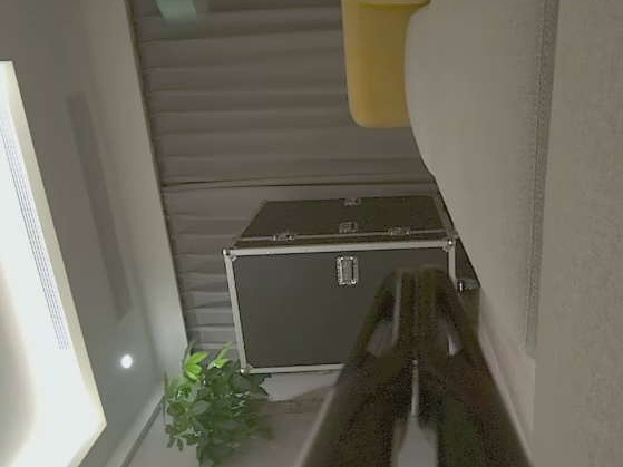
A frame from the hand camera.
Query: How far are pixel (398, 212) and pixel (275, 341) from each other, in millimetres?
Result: 1002 millimetres
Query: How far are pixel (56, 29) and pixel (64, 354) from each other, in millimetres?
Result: 1857 millimetres
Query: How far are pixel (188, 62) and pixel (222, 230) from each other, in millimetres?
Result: 1113 millimetres
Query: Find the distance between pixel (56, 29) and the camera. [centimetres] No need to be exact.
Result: 336 centimetres
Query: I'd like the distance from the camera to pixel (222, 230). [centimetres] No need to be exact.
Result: 399 centimetres
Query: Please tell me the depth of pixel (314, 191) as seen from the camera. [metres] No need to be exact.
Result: 3.80 metres
